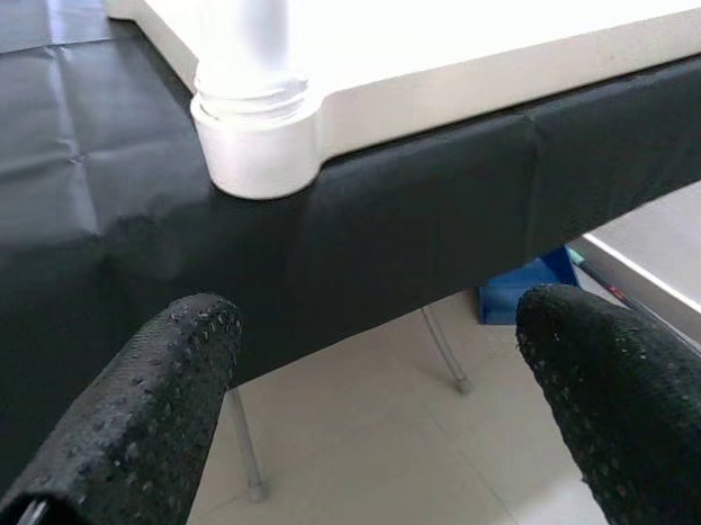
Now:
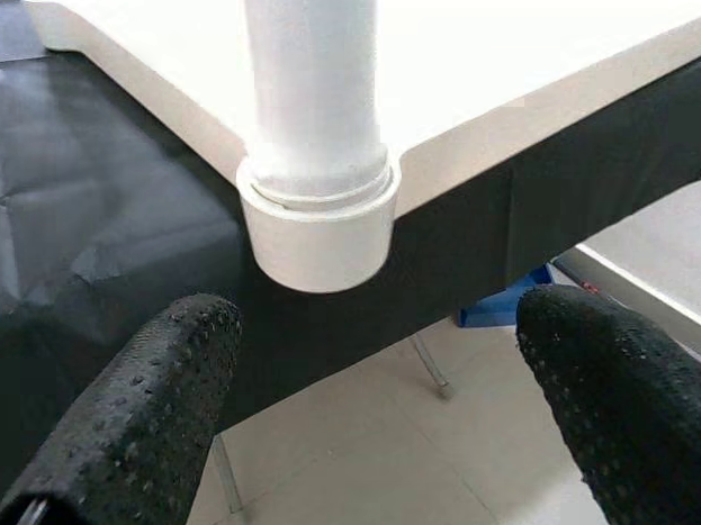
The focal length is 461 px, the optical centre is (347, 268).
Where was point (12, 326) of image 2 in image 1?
[90, 259]
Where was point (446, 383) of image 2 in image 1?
[464, 378]
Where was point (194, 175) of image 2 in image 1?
hidden
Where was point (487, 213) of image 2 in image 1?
[512, 193]
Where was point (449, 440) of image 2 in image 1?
[465, 432]
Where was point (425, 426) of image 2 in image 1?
[442, 418]
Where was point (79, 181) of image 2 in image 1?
[143, 143]
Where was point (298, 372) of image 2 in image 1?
[328, 329]
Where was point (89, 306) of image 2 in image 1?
[153, 247]
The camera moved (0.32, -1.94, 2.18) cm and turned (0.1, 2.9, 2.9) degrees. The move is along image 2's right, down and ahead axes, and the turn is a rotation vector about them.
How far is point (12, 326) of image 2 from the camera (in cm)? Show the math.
Match in image 1: (90, 259)
Lens distortion: small
Without the rotation = (90, 259) rotated by (-0.1, -2.9, -2.9) degrees = (58, 274)
Shift in y = 274 - 326 = -52 px
Pixels from centre = 274 - 268 = 6 px
Depth = (focal length × move down - pixels from centre × move ahead) / shift = (461 × (-1.94) - 6 × 2.18) / (-52) = (-894.34 - 13.08) / (-52) = -907.42 / (-52) = 17.5 cm
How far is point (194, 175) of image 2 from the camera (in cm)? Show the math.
Match in image 1: hidden, so can't triangulate
Estimated depth ≈ 22.8 cm
